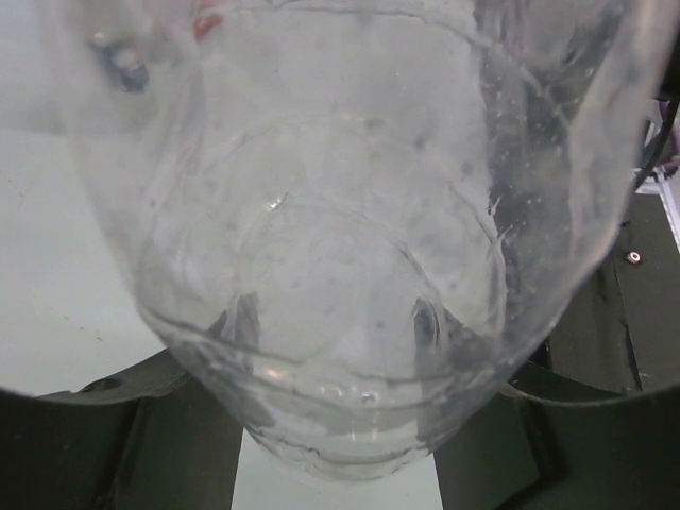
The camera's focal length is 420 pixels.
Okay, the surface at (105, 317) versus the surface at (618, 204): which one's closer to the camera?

The surface at (105, 317).

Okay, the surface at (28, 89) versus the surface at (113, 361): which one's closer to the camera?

The surface at (113, 361).

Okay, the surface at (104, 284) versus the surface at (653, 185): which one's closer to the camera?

The surface at (104, 284).

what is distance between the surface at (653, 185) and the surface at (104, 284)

471 millimeters.

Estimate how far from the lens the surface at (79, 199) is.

344 millimeters.

